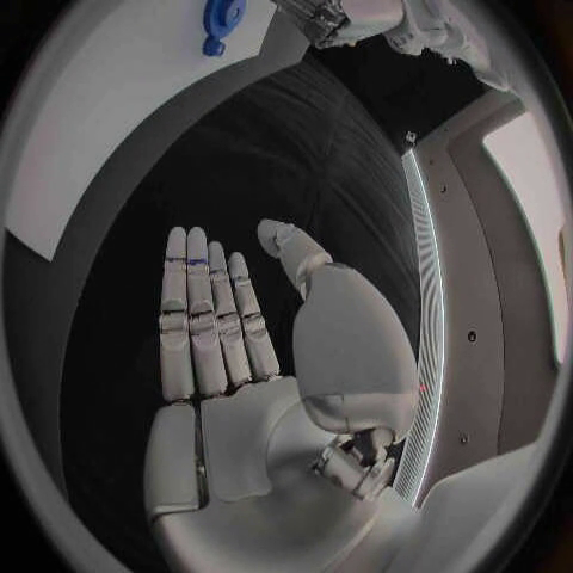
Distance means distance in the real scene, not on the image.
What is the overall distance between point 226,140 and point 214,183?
0.217 meters

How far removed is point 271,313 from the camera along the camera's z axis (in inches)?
22.69

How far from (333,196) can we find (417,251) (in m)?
1.447

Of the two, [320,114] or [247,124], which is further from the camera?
[320,114]

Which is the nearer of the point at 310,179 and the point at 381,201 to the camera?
the point at 310,179

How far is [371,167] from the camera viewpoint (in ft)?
4.214

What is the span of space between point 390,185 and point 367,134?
615 millimetres

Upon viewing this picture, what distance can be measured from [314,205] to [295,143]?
1.128ft

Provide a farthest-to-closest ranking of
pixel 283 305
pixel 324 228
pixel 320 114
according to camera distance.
pixel 320 114 > pixel 324 228 > pixel 283 305

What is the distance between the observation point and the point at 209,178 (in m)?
0.532

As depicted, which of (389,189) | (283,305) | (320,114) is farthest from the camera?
(389,189)

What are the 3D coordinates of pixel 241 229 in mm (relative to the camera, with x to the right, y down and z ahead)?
(-143, -166, 568)

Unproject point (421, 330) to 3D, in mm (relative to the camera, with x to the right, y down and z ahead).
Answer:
(1379, 343, 1203)

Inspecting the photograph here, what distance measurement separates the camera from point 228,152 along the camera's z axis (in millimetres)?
586

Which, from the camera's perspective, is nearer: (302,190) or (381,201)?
(302,190)

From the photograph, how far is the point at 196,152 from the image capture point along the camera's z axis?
0.504 meters

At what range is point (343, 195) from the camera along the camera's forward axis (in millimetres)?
923

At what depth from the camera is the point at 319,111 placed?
103.9 centimetres

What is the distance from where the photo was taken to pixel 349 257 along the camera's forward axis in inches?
33.14

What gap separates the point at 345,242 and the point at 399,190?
63.21 inches

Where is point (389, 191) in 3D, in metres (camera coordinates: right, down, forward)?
(1.171, -0.817, 1.397)

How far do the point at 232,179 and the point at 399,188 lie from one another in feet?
7.085

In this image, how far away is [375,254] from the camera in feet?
3.241
